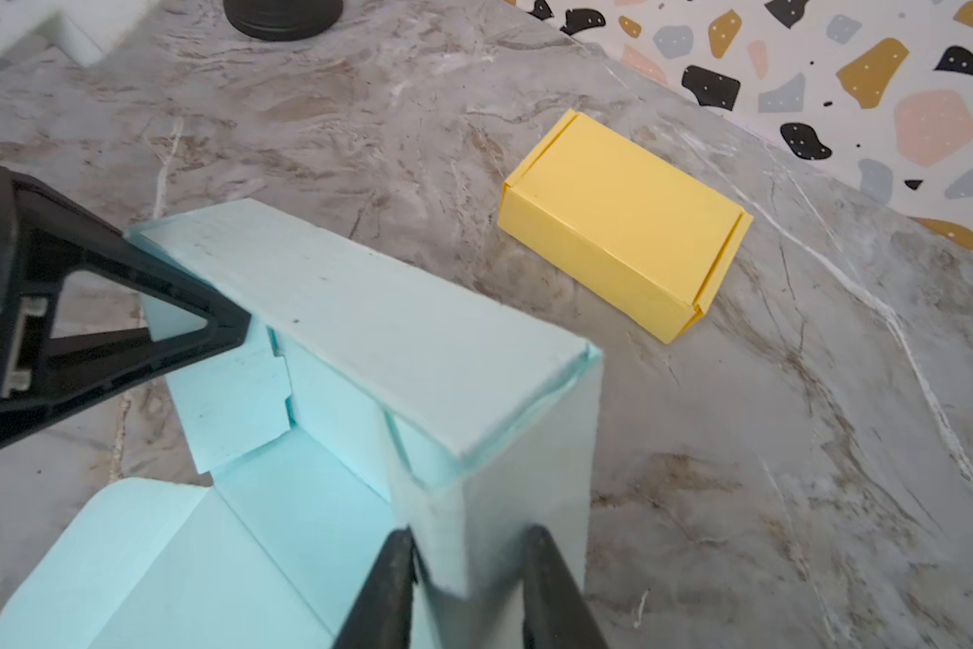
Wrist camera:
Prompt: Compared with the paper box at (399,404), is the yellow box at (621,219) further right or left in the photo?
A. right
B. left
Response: A

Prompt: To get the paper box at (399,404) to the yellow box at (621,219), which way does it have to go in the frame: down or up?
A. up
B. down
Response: A

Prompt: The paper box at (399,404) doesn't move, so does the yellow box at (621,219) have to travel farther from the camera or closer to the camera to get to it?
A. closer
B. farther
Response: A

